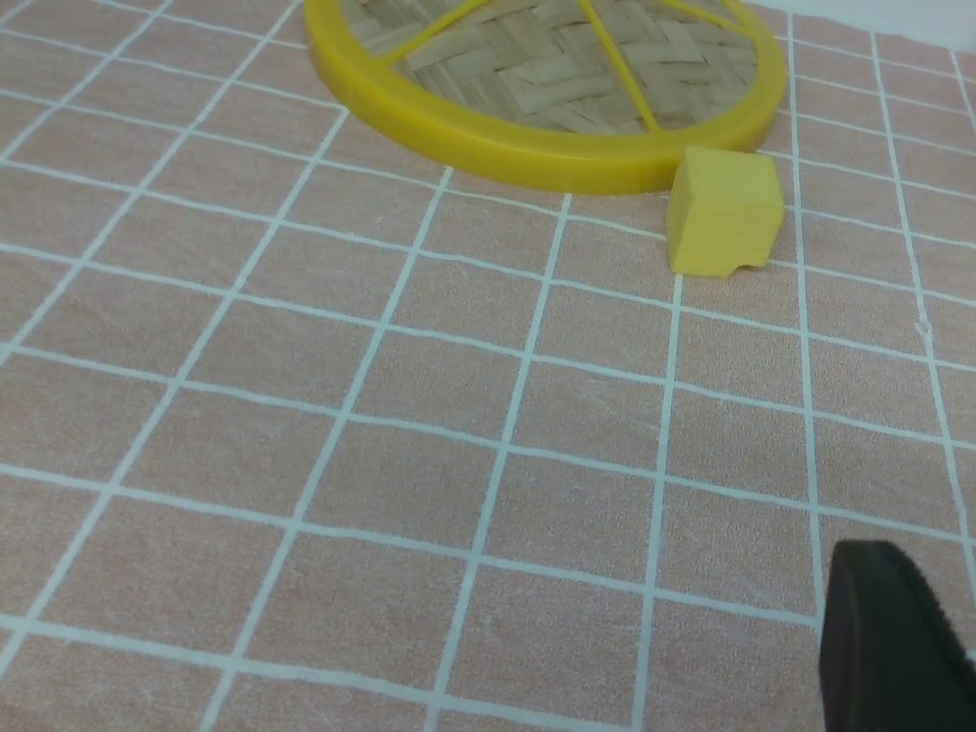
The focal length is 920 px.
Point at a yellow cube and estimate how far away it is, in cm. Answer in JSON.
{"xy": [728, 201], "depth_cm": 32.5}
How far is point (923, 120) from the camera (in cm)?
46.3
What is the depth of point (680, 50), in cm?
41.1
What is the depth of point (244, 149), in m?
0.344
